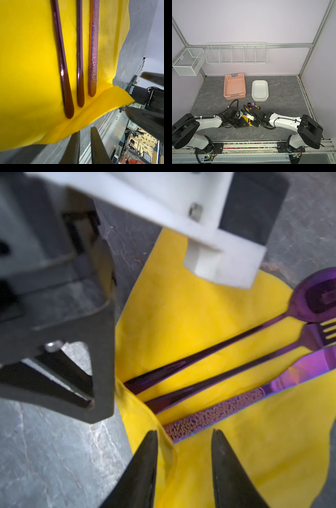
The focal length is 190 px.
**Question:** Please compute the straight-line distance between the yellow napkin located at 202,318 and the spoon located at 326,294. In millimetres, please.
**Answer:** approx 102mm

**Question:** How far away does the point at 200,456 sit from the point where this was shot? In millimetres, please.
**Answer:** Its depth is about 145mm.

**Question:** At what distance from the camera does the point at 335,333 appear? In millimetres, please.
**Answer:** I'd estimate 158mm.

